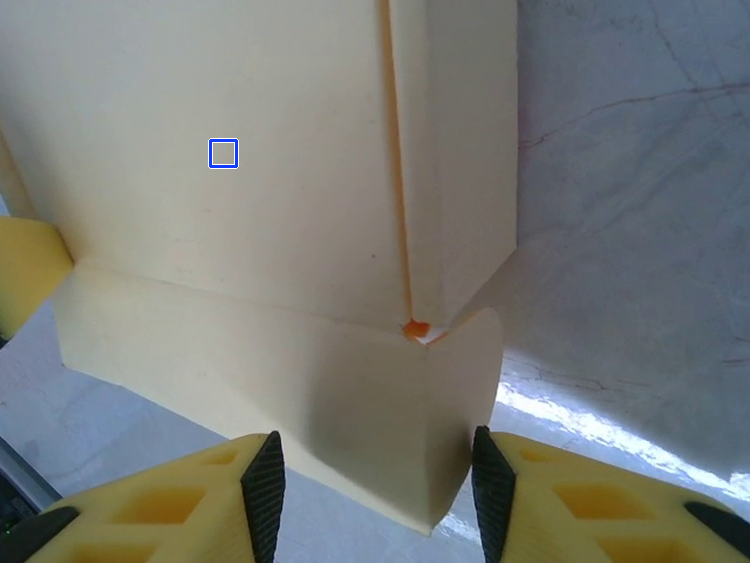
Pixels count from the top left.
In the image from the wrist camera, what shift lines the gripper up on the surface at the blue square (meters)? Left 0.030 m, then up 0.056 m
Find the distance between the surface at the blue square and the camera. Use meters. 0.088 m
